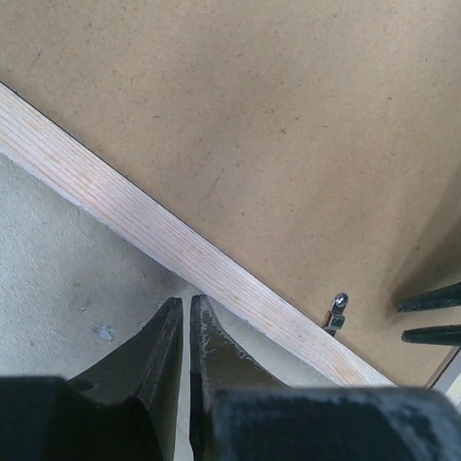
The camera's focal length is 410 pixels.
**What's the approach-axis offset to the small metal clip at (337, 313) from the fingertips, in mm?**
15

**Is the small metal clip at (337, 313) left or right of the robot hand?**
right

